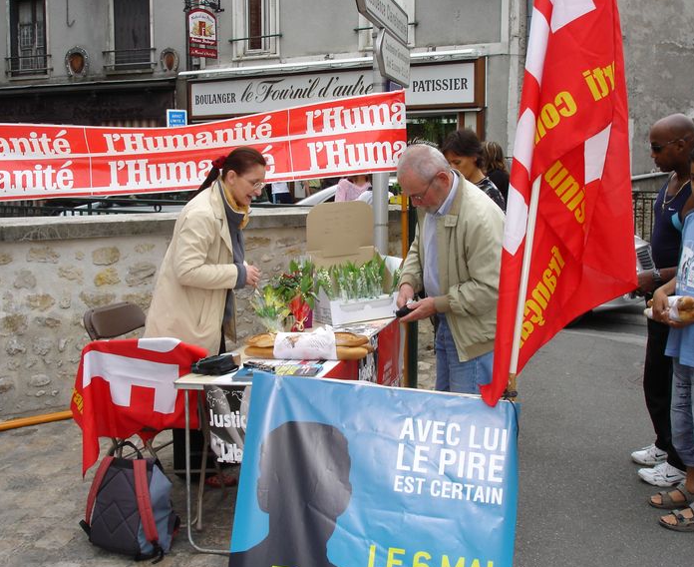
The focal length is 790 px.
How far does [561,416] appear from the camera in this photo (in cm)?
562

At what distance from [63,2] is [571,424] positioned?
68.0ft

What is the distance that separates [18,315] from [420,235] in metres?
3.23

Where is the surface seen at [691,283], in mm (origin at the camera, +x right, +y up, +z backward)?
(1623, 2, -3715)

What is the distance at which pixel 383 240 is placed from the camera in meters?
5.66

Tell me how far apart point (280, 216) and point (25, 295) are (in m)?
2.17

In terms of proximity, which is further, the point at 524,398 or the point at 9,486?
the point at 524,398

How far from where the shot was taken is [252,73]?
19830 millimetres

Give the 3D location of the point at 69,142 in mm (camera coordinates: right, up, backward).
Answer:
(-2026, 1030, -5763)

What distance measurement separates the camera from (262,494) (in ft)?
8.17

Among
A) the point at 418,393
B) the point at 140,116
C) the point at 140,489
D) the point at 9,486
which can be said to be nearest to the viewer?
the point at 418,393

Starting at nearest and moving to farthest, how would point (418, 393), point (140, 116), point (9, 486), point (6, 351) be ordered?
1. point (418, 393)
2. point (9, 486)
3. point (6, 351)
4. point (140, 116)

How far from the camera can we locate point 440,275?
366 centimetres

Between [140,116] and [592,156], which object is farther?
[140,116]

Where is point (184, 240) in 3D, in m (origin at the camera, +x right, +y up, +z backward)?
(-0.81, 0.22, -3.94)

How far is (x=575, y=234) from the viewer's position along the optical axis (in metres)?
2.61

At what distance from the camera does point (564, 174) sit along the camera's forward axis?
2583mm

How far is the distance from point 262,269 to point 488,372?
346 centimetres

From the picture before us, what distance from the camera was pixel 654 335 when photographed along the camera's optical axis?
14.1ft

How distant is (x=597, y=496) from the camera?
427 cm

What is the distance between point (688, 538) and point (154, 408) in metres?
2.60

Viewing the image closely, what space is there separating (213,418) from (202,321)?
77 centimetres

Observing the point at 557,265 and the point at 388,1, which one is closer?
the point at 557,265
